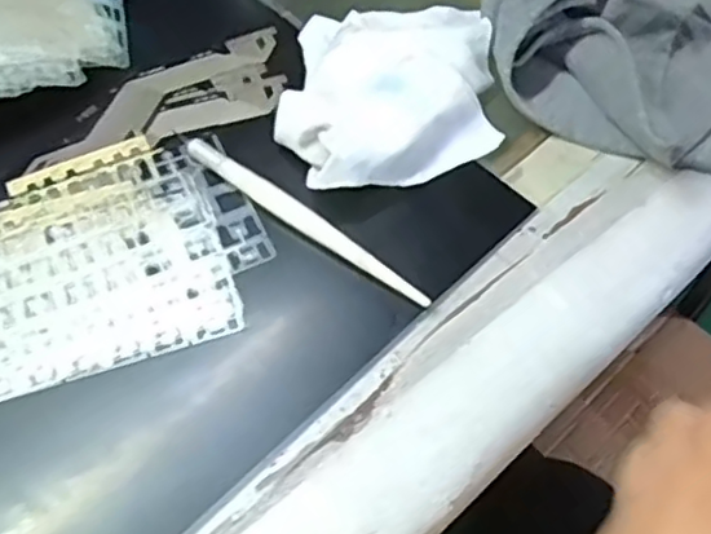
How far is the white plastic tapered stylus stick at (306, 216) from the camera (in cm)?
34.7
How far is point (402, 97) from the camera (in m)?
0.365
